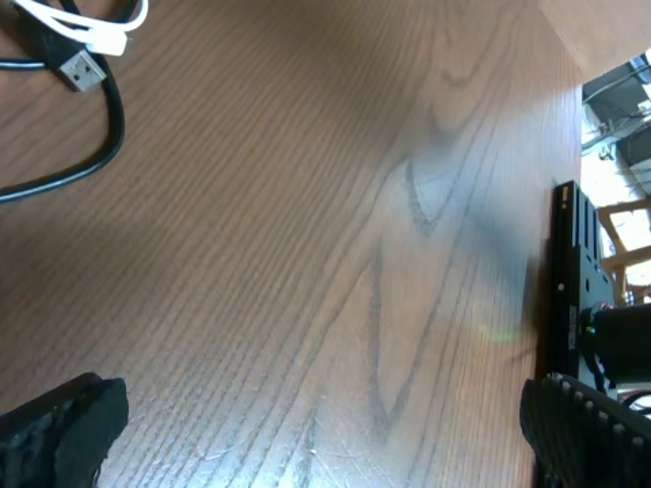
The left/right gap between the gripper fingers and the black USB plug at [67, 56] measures 106 mm left.
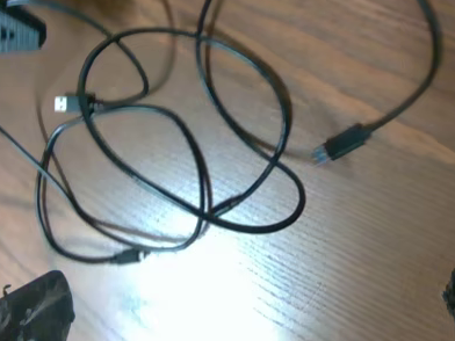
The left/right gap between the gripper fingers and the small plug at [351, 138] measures 74 mm right.
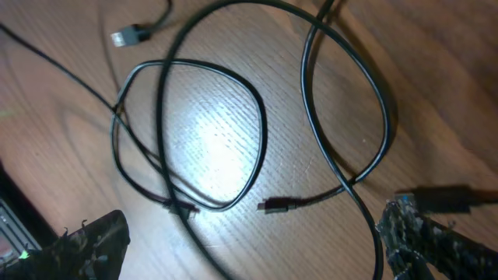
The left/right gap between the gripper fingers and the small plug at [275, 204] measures 24 mm right.
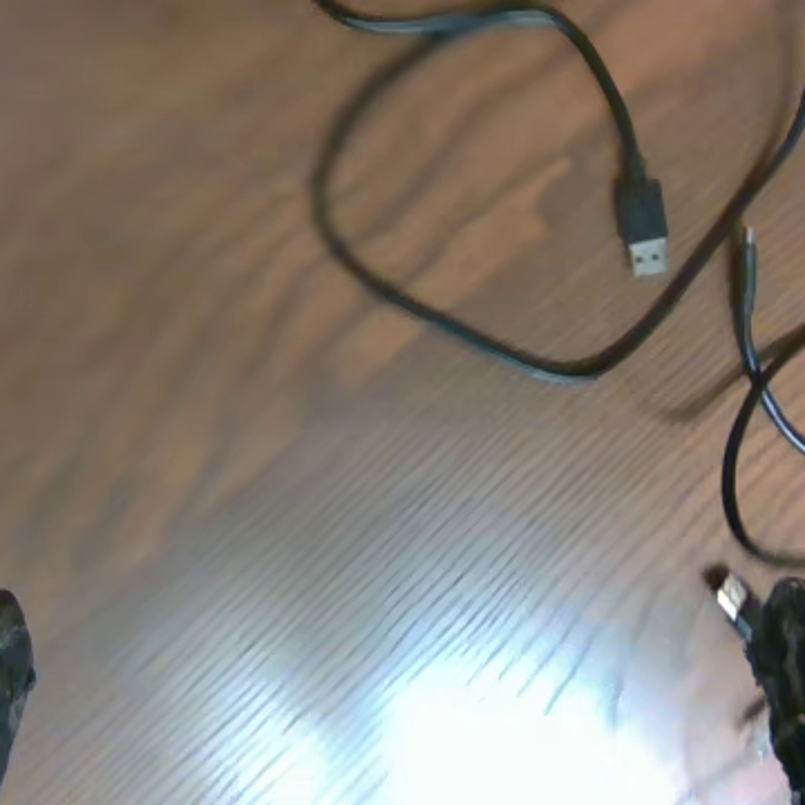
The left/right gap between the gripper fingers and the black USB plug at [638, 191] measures 95 mm right.
